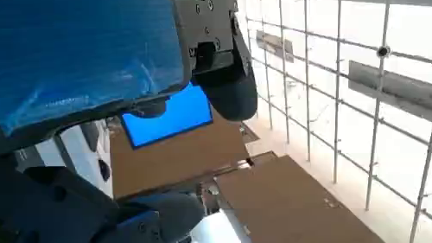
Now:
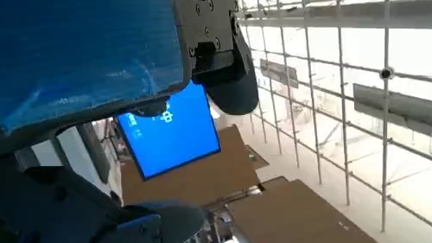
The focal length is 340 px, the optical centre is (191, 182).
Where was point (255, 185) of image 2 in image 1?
[244, 159]
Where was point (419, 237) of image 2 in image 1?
[400, 217]
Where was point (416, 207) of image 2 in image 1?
[401, 187]
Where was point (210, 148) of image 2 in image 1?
[202, 119]
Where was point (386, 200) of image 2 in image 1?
[372, 179]
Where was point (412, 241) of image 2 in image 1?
[394, 220]
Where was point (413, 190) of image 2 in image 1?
[399, 171]
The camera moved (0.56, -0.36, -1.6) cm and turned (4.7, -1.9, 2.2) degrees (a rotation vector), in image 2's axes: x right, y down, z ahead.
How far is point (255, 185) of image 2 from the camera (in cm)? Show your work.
In image 1: (244, 159)
Lens distortion: small
Corrected for the turn = (244, 159) rotated by (-4.7, 1.9, -2.2) degrees = (255, 185)
Parallax in x = 255 − 255 = 0 px, too small to triangulate
Depth ≈ 402.4 cm
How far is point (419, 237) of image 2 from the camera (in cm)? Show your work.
In image 1: (400, 217)
Lens distortion: small
Corrected for the turn = (400, 217) rotated by (-4.7, 1.9, -2.2) degrees = (420, 238)
Parallax in x = 420 − 419 = 1 px, too small to triangulate
Depth ≈ 296.6 cm
